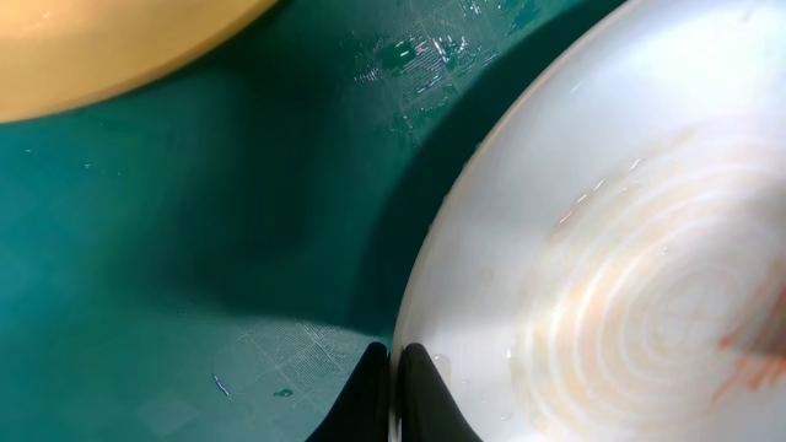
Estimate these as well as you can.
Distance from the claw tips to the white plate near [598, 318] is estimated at 6.0 cm.
